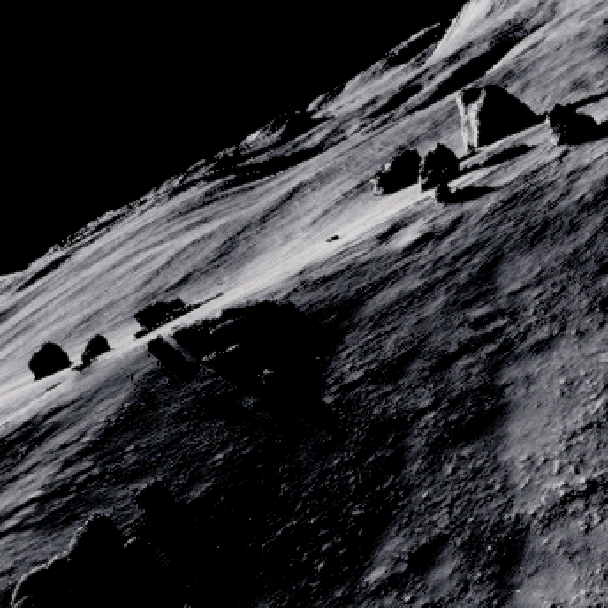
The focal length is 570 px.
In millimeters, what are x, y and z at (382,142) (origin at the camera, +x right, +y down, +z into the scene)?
(10857, -22026, 74479)

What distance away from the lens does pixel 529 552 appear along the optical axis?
6.93 m

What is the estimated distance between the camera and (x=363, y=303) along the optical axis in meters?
15.6

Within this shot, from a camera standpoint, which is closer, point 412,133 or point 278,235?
point 278,235

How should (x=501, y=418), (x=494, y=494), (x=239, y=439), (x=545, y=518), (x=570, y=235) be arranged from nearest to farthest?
(x=545, y=518) → (x=494, y=494) → (x=501, y=418) → (x=239, y=439) → (x=570, y=235)

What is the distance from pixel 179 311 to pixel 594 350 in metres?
24.5

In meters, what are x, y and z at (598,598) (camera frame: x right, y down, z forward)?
(3.22, 3.19, 6.04)

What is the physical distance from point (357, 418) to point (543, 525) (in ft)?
14.0

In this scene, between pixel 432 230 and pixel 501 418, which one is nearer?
pixel 501 418

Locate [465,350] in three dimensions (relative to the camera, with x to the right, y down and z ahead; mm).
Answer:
(3272, 917, 11090)

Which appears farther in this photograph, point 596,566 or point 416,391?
point 416,391

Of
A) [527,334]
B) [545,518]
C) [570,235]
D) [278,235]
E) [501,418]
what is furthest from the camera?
[278,235]

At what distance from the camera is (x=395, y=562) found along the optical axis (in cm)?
779

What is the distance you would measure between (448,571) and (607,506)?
7.10ft

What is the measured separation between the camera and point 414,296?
14294mm

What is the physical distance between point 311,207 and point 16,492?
53.2 m

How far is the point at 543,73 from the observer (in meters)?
58.6

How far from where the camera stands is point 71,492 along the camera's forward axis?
12723mm

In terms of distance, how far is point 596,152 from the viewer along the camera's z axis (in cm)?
1668

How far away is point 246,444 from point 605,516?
687cm

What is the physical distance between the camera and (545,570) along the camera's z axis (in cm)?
664

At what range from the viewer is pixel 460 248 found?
1553 centimetres

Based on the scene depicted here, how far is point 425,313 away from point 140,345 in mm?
10619
